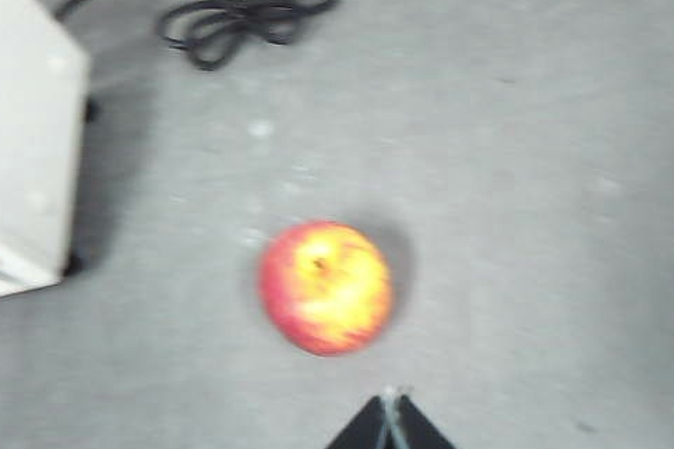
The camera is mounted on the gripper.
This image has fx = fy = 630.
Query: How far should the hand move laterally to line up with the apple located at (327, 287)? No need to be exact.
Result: left 0.03 metres
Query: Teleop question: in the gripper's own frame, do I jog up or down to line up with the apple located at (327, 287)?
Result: down
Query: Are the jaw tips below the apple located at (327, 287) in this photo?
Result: yes
